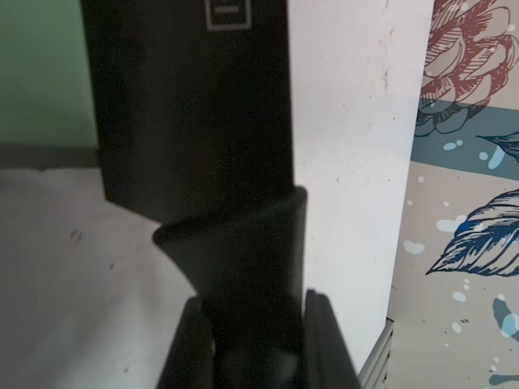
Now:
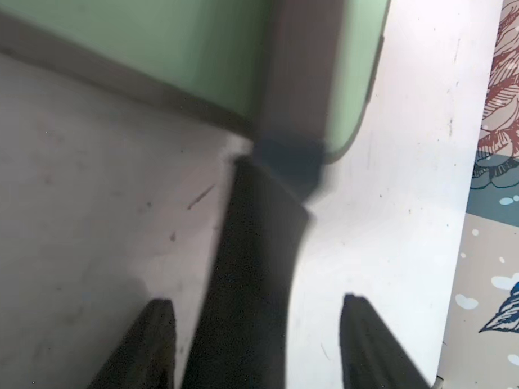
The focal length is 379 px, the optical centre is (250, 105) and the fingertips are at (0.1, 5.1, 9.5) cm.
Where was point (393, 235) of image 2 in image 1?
[318, 208]
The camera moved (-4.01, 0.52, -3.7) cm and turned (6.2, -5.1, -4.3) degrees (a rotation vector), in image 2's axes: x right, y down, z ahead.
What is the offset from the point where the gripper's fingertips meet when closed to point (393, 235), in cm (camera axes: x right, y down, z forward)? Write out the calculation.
Same point in image 1: (318, 208)
Lens distortion: small
Corrected for the turn = (318, 208) rotated by (-6.2, 5.1, 4.3) degrees = (347, 263)
Parallax in x = 347 − 393 = -46 px
Pixels from centre = 347 − 250 = 97 px
Depth = (focal length × move right − pixels from centre × move ahead) ÷ parallax = (379 × (-4.01) − 97 × (-3.7)) ÷ (-46) = (-1519.79 − (-358.9)) ÷ (-46) = -1160.89 ÷ (-46) = 25.2 cm
Right of the camera ≈ 9.5 cm
Down from the camera ≈ 8.0 cm
From the fingertips = (right, down, depth) − fingertips = (9.5, 8.0, 25.2) − (0.1, 5.1, 9.5) = (9.4, 2.9, 15.7) cm
Between the fingers? no
